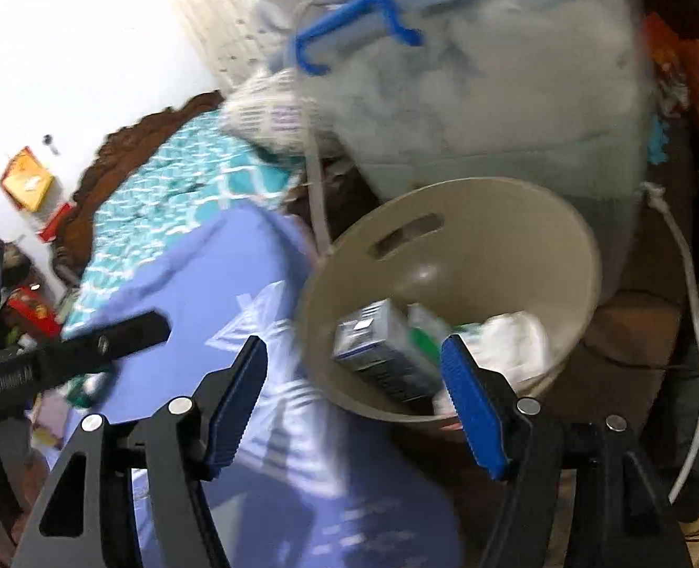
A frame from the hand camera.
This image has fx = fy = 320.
How far off is the spot at (342, 281) from whoever took this picture?
Options: 0.031 m | 0.287 m | 0.065 m | 0.137 m
Answer: 0.287 m
Can you tell how far the spot at (165, 20) is from the camera?
Options: 2.687 m | 1.505 m
Answer: 1.505 m
Can you tell if the spot at (156, 24) is closer to the camera than the spot at (410, 22)?
Options: Yes | No
Answer: No
The spot at (260, 334) nearer to the lens than the spot at (613, 335)?
Options: No | Yes
Answer: Yes
Depth estimate for the spot at (471, 249), please.
Options: 0.307 m | 0.174 m | 0.098 m
Answer: 0.307 m
How far from the spot at (165, 20) is the spot at (156, 24)?
Options: 0.017 m | 0.037 m | 0.077 m | 0.008 m
Answer: 0.077 m
Tell me how far it is between the spot at (260, 334) and the spot at (613, 335).
Options: 0.396 m | 0.244 m
Answer: 0.396 m
